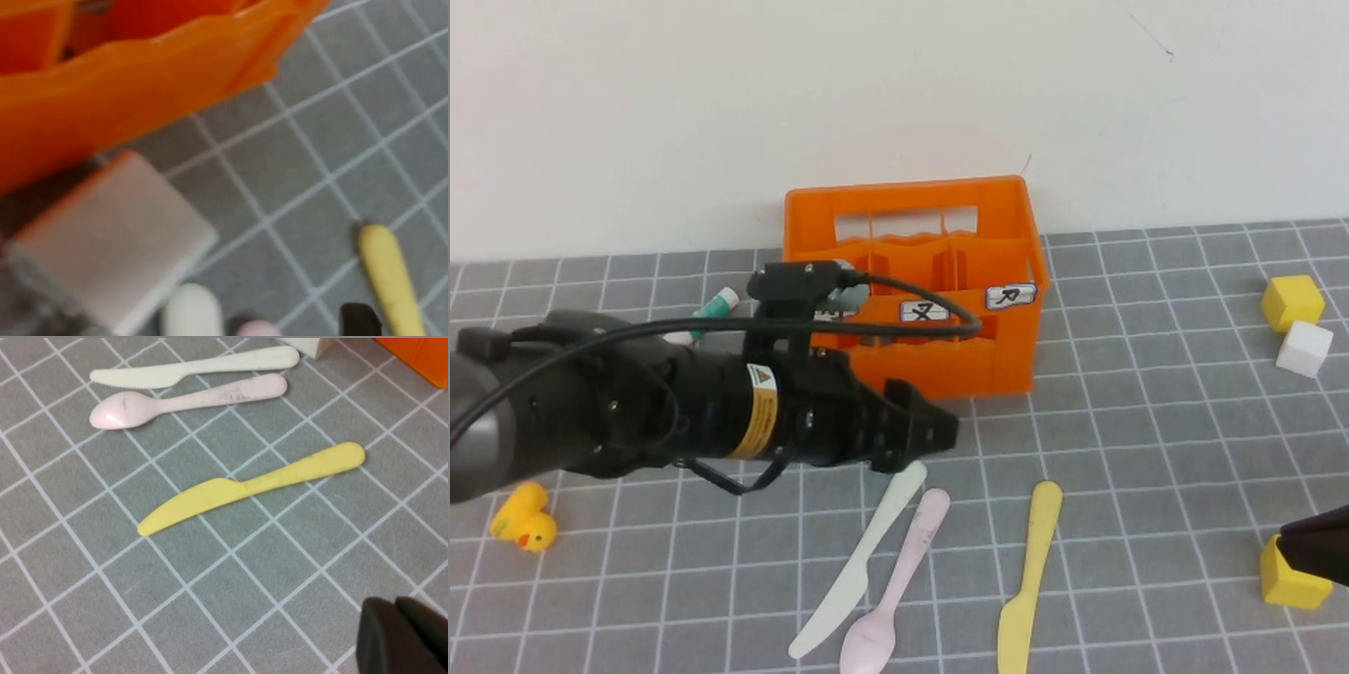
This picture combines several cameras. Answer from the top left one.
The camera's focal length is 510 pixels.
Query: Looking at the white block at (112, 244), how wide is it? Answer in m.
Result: 0.057 m.
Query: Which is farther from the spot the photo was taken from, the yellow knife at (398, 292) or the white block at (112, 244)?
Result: The yellow knife.
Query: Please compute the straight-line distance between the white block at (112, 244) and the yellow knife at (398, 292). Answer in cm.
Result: 16.7 cm.
